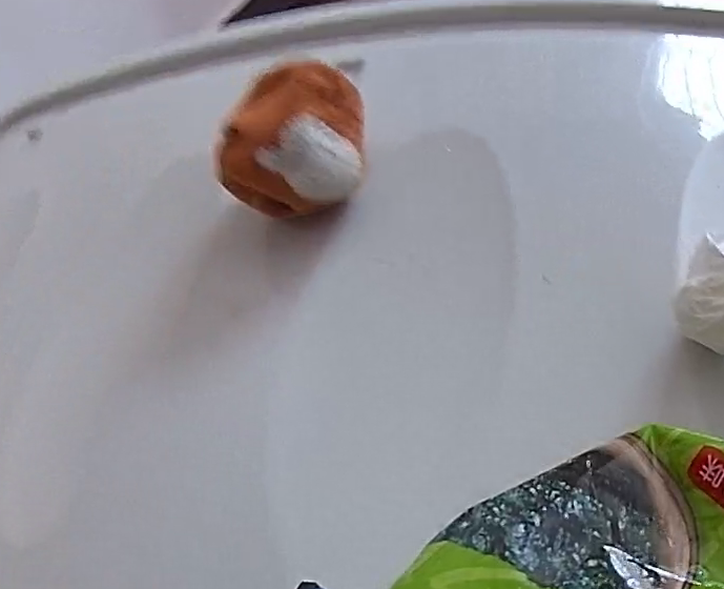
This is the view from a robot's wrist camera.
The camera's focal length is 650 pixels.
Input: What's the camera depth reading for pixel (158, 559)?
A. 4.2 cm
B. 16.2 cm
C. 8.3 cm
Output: B
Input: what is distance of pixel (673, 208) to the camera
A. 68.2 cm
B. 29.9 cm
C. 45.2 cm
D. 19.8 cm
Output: D
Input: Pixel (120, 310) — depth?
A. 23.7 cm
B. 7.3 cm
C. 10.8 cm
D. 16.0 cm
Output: A
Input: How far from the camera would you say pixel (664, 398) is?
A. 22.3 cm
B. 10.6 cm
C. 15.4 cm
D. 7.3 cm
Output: C
